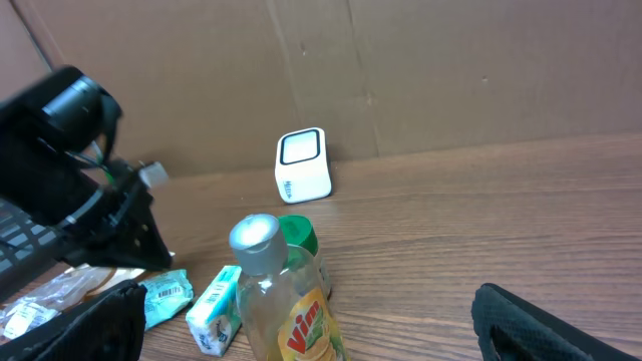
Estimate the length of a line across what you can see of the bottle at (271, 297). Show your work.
Actual span ≈ 5.2 cm
Opposite edges: (239, 310), (319, 280)
Span in the image = √((319 - 239)² + (310 - 280)²) = 85 px
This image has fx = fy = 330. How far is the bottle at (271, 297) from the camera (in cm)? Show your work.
Distance from the camera = focal length · actual span / span in the image = 330 · 5.2 / 85 = 20.2 cm
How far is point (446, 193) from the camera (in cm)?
46.2
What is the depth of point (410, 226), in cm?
41.7
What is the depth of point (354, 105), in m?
0.606
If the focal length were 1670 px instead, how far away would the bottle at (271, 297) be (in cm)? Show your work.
Distance from the camera = focal length · actual span / span in the image = 1670 · 5.2 / 85 = 102.2 cm
